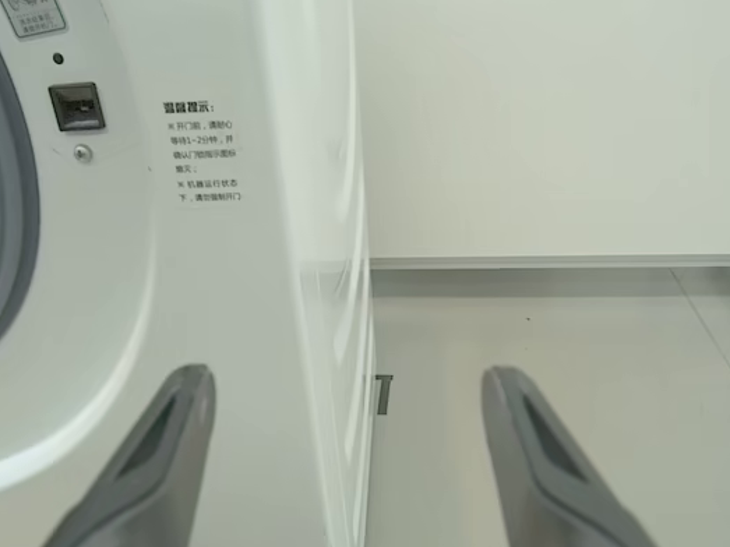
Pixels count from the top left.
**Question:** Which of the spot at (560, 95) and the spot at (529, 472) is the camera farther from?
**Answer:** the spot at (560, 95)

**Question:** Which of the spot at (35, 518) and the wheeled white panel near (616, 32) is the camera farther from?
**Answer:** the wheeled white panel near (616, 32)

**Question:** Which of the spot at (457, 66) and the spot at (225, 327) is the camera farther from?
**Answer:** the spot at (457, 66)

